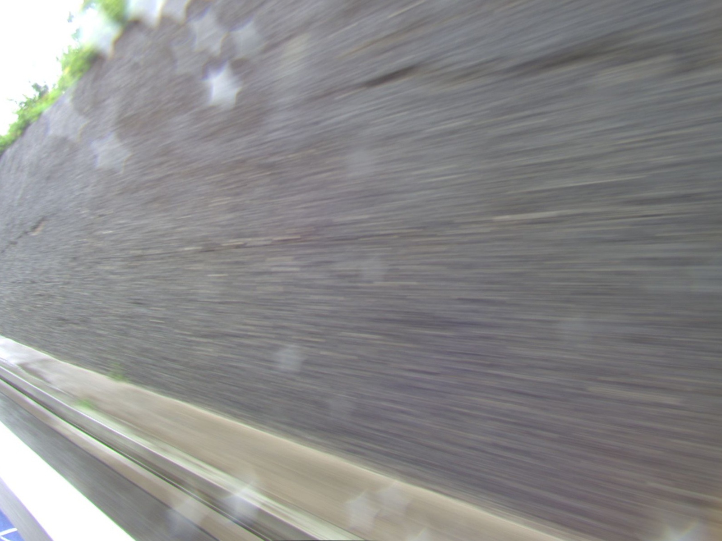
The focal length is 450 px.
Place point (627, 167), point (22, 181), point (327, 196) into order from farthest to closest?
point (22, 181), point (327, 196), point (627, 167)

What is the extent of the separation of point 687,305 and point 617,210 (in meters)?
0.59

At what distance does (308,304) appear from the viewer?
382 centimetres

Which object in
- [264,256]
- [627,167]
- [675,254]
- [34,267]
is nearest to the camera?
[675,254]

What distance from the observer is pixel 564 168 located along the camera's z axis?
2763mm

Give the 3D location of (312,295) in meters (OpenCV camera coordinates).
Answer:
(-0.43, 0.21, 3.79)

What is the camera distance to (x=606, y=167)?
264 cm

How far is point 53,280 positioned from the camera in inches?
317

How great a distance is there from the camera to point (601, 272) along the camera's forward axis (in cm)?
252

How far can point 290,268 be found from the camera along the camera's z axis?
4.08 meters

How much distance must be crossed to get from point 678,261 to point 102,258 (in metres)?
7.23

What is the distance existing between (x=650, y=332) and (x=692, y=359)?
20 centimetres

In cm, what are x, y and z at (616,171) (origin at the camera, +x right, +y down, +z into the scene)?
(140, -53, 261)

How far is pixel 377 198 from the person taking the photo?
11.8ft

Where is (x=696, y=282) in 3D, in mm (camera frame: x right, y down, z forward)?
(1598, 55, 2290)

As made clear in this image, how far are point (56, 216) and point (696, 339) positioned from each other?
1042 centimetres

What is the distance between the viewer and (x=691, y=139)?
2.42m

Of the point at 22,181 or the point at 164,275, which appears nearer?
the point at 164,275

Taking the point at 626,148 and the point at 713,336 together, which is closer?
the point at 713,336

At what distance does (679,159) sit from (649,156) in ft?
0.45

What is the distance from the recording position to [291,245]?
409cm

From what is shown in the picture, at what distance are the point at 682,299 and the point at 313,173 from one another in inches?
116

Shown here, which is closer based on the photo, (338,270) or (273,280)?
(338,270)
